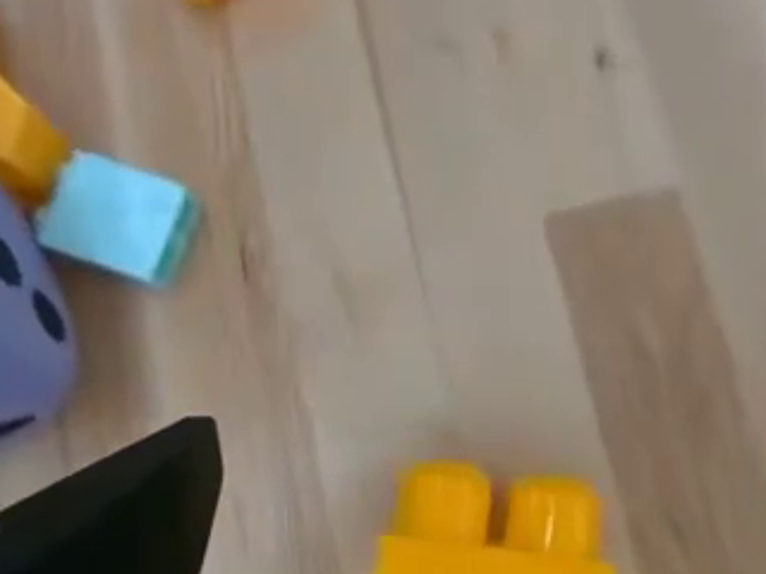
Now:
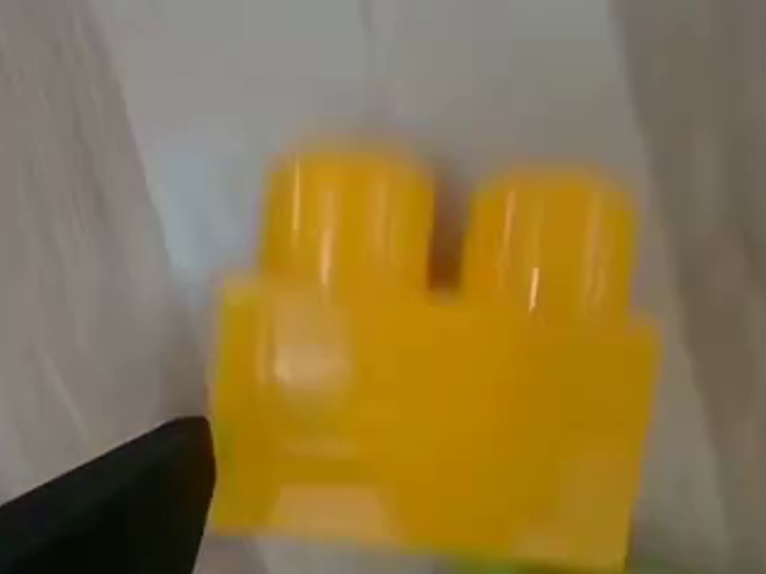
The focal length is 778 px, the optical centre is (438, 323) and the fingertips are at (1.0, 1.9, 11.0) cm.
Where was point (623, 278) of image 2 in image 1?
[596, 536]
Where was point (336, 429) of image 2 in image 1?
out of view
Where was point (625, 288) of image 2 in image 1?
[597, 542]
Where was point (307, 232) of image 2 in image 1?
[422, 512]
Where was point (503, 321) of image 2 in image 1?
[531, 559]
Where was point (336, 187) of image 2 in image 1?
[439, 489]
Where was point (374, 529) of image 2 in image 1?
out of view
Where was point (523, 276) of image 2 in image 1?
[540, 533]
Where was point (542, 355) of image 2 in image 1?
out of view
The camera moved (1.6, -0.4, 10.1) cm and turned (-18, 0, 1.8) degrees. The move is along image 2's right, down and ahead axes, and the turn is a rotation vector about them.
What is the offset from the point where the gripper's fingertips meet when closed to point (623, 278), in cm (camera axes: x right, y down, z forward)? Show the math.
Same point in image 1: (596, 536)
Lens distortion: small, but the point shifts too little to triangulate reliably
Depth by eye ≈ 11.6 cm
Right of the camera = (x − centre x) × depth ÷ focal length = (623 − 438) × 11.6 ÷ 778 = 2.8 cm
Down from the camera = (y − centre y) × depth ÷ focal length = (278 − 323) × 11.6 ÷ 778 = -0.7 cm
Offset = (right, down, depth) − fingertips = (2.8, -0.7, 11.6) − (1.0, 1.9, 11.0) = (1.8, -2.6, 0.6) cm
Is that point where the fingertips would close? no
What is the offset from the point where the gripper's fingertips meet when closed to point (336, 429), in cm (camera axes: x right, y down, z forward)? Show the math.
Same point in image 1: out of view, so can't triangulate
Depth by eye ≈ 10.9 cm
Right of the camera = (x − centre x) × depth ÷ focal length = (336 − 438) × 10.9 ÷ 778 = -1.4 cm
Down from the camera = (y − centre y) × depth ÷ focal length = (429 − 323) × 10.9 ÷ 778 = 1.5 cm
Offset = (right, down, depth) − fingertips = (-1.4, 1.5, 10.9) − (1.0, 1.9, 11.0) = (-2.4, -0.4, -0.1) cm
Is that point where the fingertips would close? maybe
